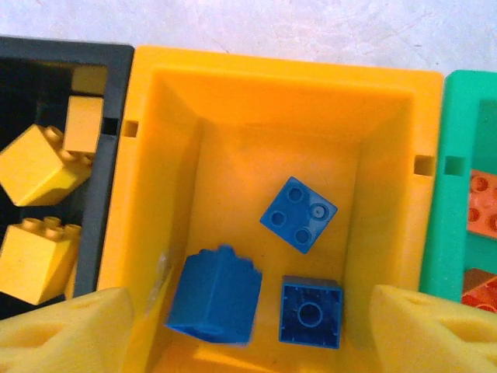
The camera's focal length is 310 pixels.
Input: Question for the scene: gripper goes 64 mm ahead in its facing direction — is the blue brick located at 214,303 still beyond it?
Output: no
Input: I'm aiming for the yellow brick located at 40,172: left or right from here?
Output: left
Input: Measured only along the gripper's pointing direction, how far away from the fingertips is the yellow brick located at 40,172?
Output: 9 cm
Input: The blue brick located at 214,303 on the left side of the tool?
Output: yes
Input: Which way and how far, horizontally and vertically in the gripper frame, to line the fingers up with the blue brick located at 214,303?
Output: left: 2 cm, down: 4 cm
